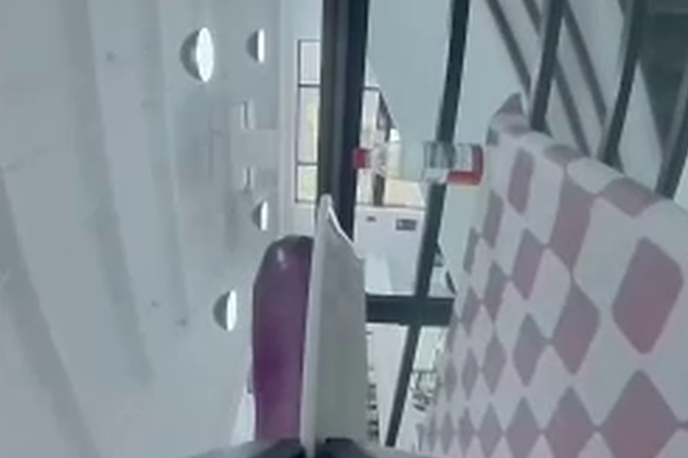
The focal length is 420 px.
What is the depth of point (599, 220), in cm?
38.9
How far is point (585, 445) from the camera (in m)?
0.377
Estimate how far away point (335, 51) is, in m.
0.728
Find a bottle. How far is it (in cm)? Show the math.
Position in the image: (405, 161)
Endpoints: (354, 156), (480, 165)
Apparent size = sqrt((480 - 354)^2 + (165 - 156)^2) = 126 px
Physical size: about 19.6 cm
Distance = focal length * physical size / apparent size = 420 * 19.6 / 126 = 65.3 cm
